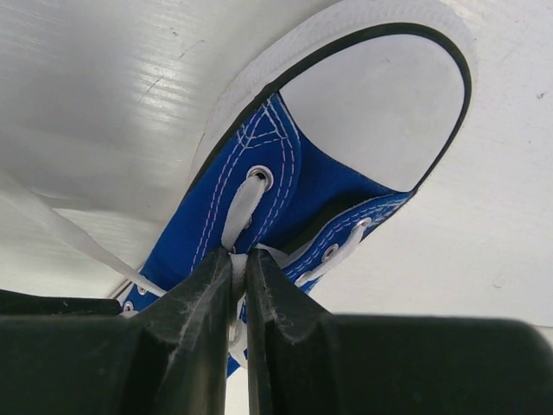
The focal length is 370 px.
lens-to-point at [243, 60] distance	147 mm
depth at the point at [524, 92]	170 mm
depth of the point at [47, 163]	162 mm
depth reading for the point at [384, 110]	162 mm
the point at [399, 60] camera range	152 mm
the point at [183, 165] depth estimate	171 mm
